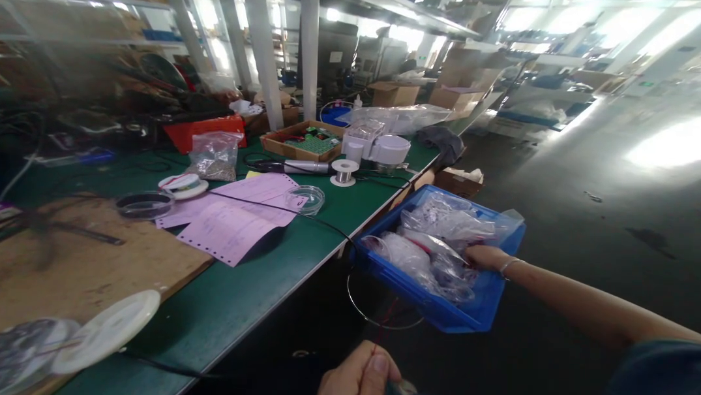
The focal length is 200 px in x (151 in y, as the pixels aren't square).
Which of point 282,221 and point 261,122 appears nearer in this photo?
point 282,221

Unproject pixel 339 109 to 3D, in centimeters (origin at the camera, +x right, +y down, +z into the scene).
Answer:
(-4.4, -45.2, 75.6)

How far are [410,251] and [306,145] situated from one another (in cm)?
45.5

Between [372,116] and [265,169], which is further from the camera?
[372,116]

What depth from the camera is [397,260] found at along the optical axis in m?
0.489

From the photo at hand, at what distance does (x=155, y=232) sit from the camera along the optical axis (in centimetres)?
29.5

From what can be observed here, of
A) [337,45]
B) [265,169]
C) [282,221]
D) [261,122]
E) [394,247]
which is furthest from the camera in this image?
[337,45]

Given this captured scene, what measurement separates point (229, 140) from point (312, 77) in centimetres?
35.1

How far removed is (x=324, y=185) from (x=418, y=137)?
44.0 cm

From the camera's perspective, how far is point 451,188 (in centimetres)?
158.9

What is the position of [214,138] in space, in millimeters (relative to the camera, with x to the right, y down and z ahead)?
(-336, -191, 472)

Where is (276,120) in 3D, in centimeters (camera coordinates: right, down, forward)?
(-21.3, -29.2, 55.3)

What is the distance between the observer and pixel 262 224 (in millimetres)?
287

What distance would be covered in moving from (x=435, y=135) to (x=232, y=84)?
2.357 feet

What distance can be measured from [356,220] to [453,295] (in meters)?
0.274

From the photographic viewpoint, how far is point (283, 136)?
0.556 meters

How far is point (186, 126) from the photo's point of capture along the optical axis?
0.436m

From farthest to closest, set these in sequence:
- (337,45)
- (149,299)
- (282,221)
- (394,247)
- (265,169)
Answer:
(337,45) → (394,247) → (265,169) → (282,221) → (149,299)

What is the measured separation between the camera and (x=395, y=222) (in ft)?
2.038

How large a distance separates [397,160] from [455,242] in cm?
33.8

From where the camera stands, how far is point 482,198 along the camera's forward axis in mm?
1998

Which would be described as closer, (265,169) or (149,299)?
(149,299)

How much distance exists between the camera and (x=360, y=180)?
470 millimetres
